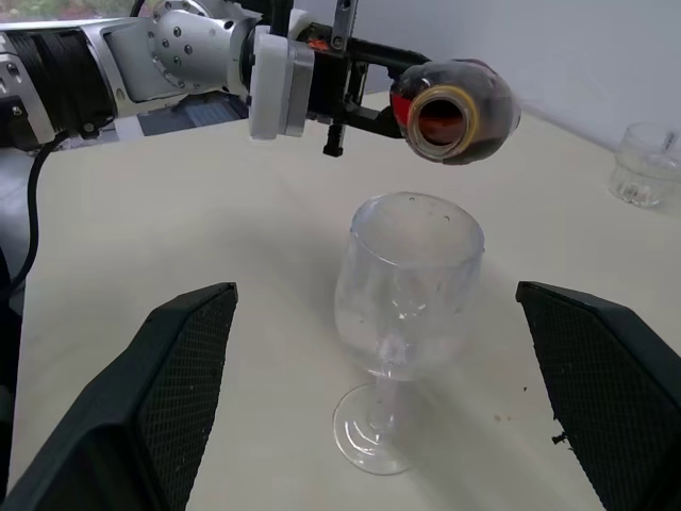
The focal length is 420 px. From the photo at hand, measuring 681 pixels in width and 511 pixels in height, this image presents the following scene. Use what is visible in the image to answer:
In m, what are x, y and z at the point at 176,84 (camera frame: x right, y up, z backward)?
(-0.105, 0.112, -0.272)

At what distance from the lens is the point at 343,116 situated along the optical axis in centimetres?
25.3

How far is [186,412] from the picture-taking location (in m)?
0.071

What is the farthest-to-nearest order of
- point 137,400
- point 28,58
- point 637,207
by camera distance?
point 637,207, point 28,58, point 137,400

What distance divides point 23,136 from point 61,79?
4.1 centimetres

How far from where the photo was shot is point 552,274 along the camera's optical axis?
0.417 m

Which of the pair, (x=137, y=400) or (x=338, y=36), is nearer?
(x=137, y=400)

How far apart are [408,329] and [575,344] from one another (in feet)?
0.384

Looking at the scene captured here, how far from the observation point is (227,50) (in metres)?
0.243

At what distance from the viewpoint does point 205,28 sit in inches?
9.59

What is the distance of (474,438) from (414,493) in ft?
0.194

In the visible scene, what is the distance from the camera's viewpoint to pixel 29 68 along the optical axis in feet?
0.769

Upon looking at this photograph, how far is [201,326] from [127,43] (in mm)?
254

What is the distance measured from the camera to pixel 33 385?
1.030 feet

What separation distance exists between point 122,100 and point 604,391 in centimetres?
30.1

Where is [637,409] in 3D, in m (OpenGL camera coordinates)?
(0.047, -0.024, -0.064)

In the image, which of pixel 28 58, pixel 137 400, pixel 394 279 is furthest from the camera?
pixel 28 58

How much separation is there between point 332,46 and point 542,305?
0.192m

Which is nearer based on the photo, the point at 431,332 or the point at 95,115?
the point at 431,332

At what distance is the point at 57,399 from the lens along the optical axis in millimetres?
306

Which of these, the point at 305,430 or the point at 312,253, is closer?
the point at 305,430

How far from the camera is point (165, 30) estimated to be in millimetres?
249

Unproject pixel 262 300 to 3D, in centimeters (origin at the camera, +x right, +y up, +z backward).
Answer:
(-6.7, -4.1, -38.3)
